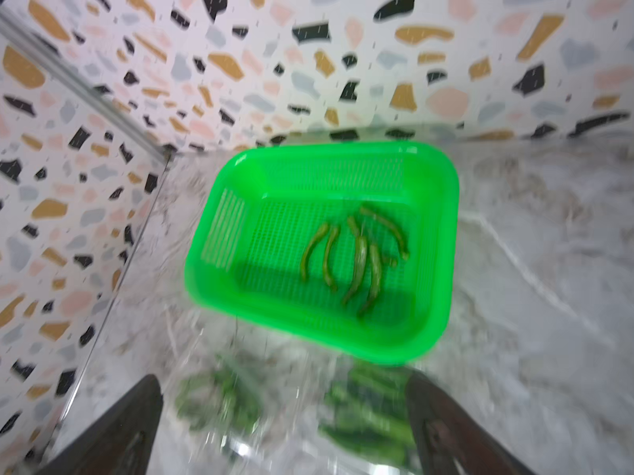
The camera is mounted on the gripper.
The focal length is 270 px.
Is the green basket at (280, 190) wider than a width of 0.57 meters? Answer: No.
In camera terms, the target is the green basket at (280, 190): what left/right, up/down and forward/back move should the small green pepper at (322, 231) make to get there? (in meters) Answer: Left 0.074 meters; up 0.077 meters; forward 0.072 meters.
